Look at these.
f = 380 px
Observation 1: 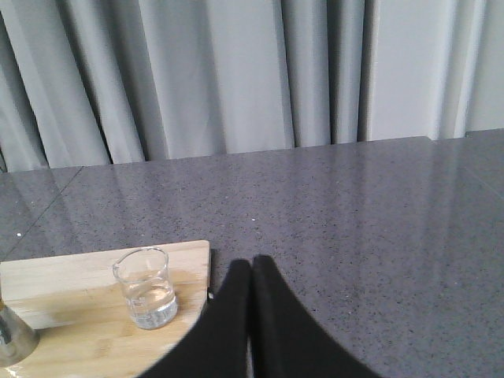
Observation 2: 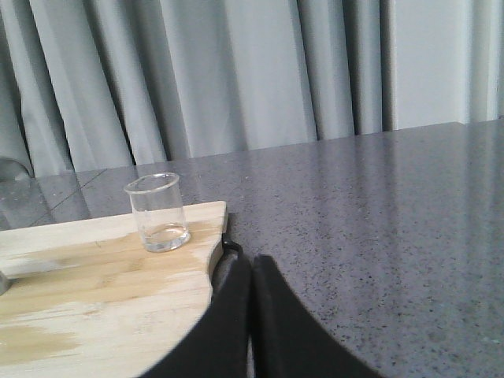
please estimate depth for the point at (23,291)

319 millimetres

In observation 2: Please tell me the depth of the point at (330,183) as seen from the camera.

506 millimetres

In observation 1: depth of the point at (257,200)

588 millimetres

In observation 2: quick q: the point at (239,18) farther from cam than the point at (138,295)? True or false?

True

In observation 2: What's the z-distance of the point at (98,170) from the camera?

765 millimetres

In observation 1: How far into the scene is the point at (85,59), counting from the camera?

688 millimetres

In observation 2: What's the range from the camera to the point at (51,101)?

737 millimetres

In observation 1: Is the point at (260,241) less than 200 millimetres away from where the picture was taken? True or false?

False

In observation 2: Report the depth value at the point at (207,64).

706 millimetres

